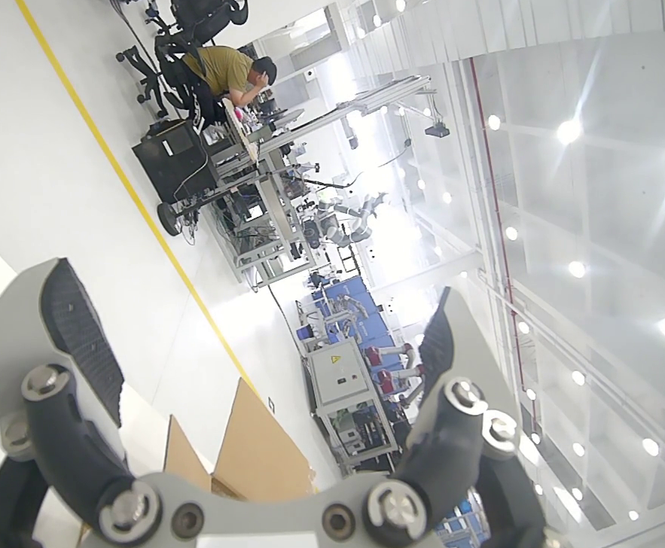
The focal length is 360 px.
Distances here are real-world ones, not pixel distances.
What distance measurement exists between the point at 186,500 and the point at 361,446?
5.689m

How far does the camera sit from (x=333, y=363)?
5080mm

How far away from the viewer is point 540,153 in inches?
207.00

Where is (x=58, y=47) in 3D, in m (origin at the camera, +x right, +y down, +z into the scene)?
(-1.674, -1.414, 1.901)

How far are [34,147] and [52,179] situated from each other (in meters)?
0.158

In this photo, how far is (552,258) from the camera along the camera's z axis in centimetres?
585.9

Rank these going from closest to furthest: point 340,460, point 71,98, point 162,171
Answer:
point 71,98 → point 162,171 → point 340,460

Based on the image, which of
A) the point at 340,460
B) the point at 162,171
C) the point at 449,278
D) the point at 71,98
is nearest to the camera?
the point at 71,98

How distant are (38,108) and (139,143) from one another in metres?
1.065

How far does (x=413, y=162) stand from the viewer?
761.8cm

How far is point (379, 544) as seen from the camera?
7.1cm

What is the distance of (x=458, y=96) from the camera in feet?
18.771

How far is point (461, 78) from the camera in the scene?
220.07 inches

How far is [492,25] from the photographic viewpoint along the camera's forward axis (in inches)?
152.47

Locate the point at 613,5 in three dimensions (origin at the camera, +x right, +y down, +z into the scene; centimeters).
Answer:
(200.6, -189.6, 264.1)

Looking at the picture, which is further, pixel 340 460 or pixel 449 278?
pixel 449 278

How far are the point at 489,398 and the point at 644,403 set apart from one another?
6485mm

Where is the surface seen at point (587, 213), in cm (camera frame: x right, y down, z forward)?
(324.4, -77.3, 501.9)

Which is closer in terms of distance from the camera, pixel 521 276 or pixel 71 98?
pixel 71 98

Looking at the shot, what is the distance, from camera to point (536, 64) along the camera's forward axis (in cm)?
463.0

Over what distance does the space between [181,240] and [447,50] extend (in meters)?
4.268

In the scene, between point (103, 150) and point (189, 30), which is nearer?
point (103, 150)

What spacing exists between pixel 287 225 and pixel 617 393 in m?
5.116
